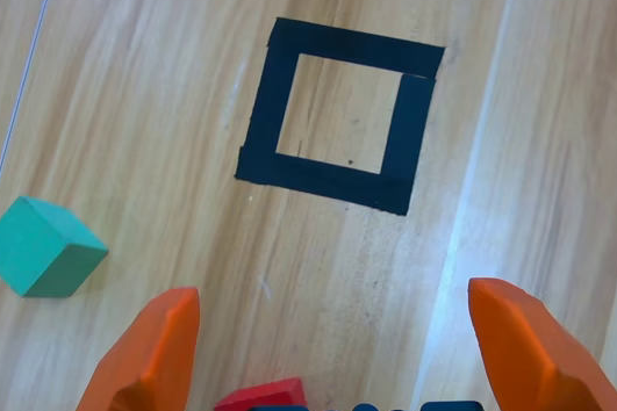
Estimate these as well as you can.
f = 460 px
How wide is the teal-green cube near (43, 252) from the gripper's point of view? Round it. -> My estimate is 6 cm.
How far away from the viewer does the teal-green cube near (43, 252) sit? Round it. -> The camera is 24 cm from the teal-green cube near (43, 252).
